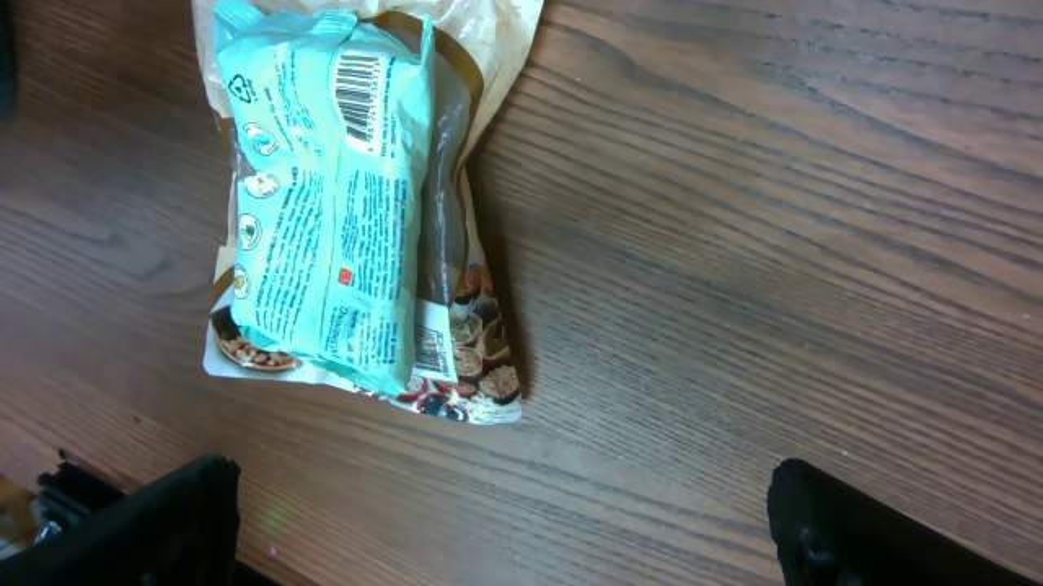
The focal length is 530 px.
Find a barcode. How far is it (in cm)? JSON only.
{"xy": [360, 67], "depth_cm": 15.0}
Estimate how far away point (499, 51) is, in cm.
16.9
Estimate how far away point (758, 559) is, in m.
0.223
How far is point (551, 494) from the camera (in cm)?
24.8
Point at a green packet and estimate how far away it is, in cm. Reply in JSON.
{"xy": [328, 83], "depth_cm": 15.5}
